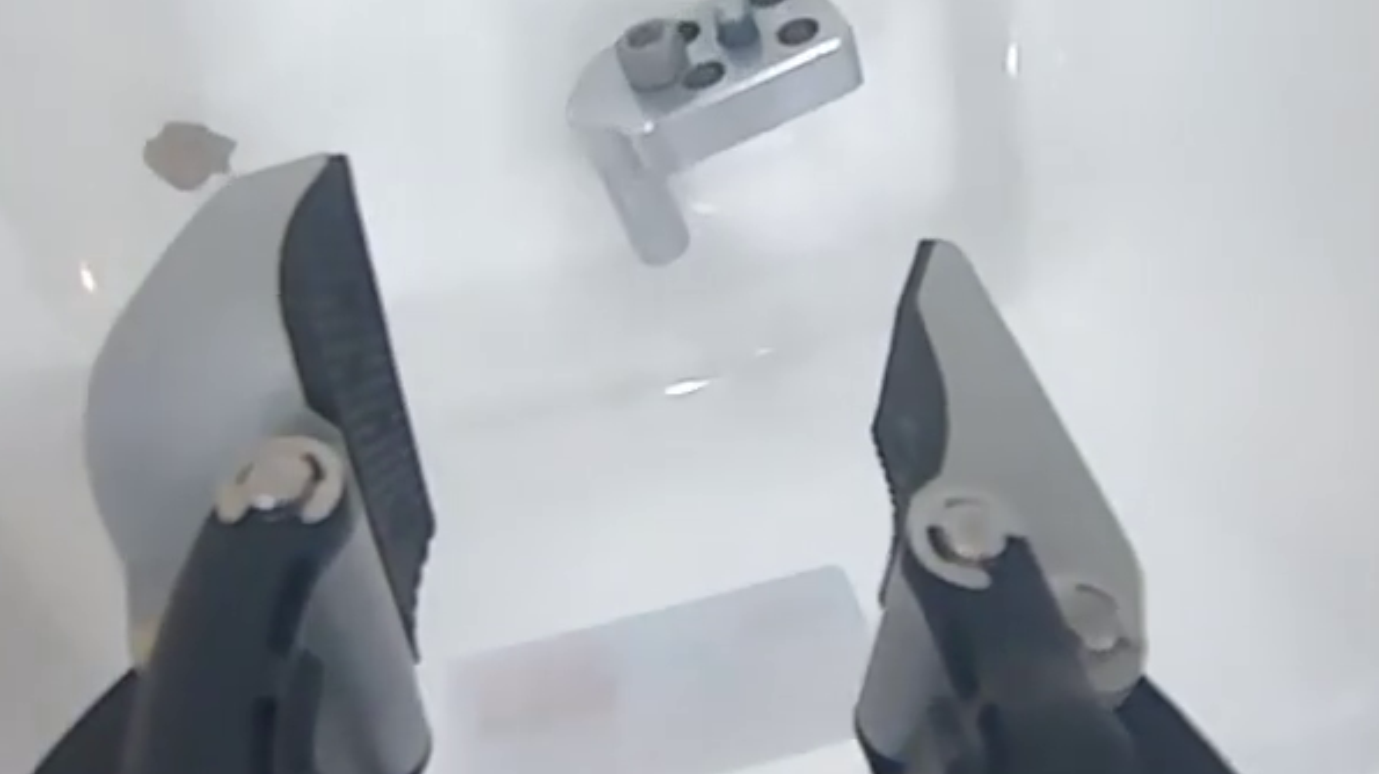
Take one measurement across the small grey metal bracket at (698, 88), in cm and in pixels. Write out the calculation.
True span ≈ 2.4 cm
Opposite edges: (635, 23), (748, 140)
Span in pixels = √((748 − 635)² + (140 − 23)²) = 163 px
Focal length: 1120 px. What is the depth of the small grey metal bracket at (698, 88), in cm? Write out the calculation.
Distance = focal length × true span / span in pixels = 1120 × 2.4 / 163 = 16.5 cm
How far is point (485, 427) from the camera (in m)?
0.20
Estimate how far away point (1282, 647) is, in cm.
24.8
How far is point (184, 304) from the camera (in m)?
0.11
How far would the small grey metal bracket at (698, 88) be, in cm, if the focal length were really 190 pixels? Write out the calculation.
Distance = focal length × true span / span in pixels = 190 × 2.4 / 163 = 2.8 cm
